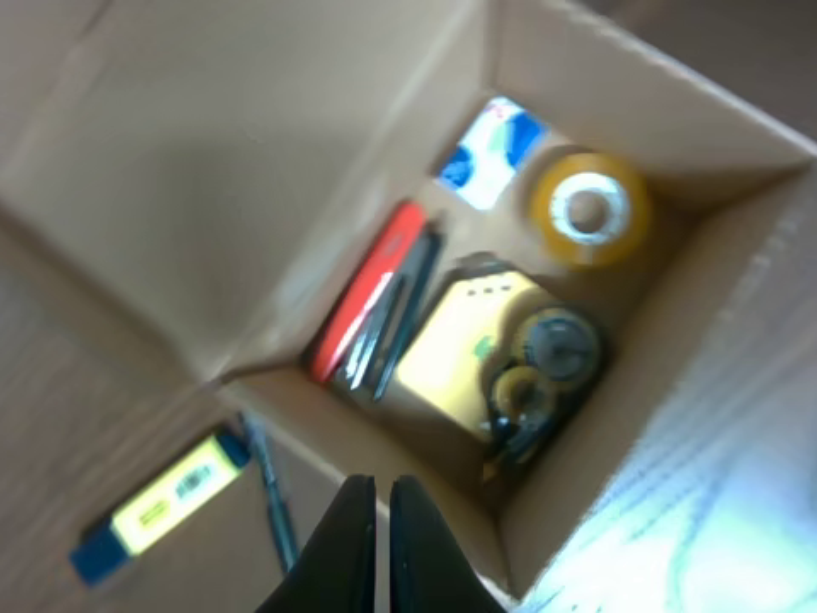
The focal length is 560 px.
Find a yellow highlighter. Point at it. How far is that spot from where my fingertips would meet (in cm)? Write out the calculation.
Where the fingertips would meet: pixel (373, 502), depth ≈ 9.5 cm
Yellow highlighter: pixel (182, 487), depth ≈ 29.7 cm
Forward = object depth - fingertip depth = 29.7 - 9.5 = 20.2 cm
Right of the fingertips ≈ -10.5 cm
Down from the fingertips ≈ 6.4 cm
Total distance = √(forward² + right² + down²) = √(20.2² + (-10.5)² + 6.4²) = 23.6 cm
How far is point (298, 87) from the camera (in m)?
0.21
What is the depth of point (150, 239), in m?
0.22
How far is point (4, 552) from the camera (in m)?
0.33
